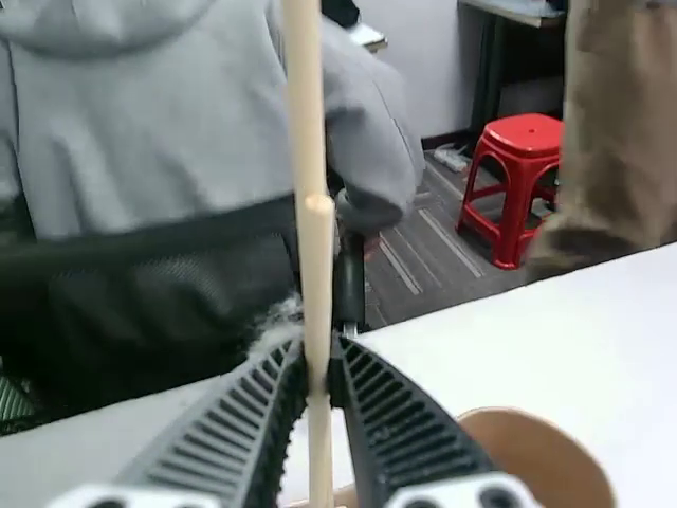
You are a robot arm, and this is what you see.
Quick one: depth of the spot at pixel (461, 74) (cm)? 257.6 cm.
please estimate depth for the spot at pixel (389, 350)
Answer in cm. 48.9 cm.
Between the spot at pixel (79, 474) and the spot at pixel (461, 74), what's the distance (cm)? 261.0 cm.
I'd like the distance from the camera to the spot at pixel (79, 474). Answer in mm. 410 mm.
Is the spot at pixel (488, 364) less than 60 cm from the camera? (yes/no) Yes.
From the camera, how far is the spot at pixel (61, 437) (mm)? 441 mm.
